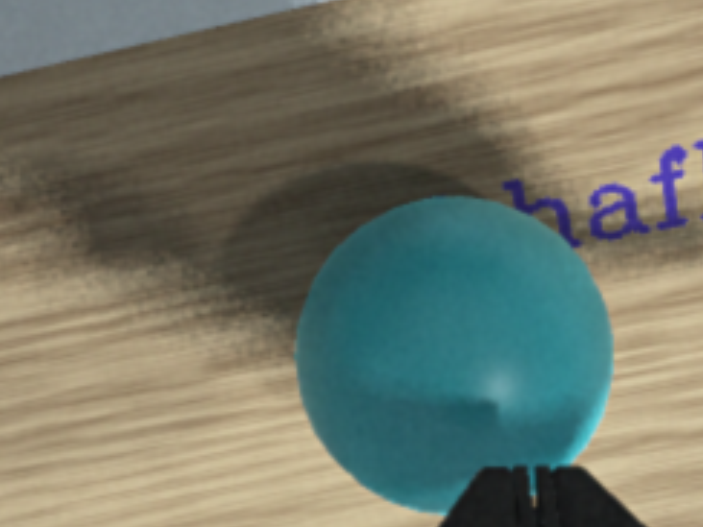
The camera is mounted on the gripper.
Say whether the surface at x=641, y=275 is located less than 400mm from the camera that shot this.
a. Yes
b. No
a
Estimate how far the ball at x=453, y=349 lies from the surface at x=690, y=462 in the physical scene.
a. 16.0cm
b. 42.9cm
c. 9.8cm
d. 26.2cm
c
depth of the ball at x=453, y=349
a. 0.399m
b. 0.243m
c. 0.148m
c
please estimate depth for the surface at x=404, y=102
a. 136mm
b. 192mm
b
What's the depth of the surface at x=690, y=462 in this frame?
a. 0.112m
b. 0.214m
b
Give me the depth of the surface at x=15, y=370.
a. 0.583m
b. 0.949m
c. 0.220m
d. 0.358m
c
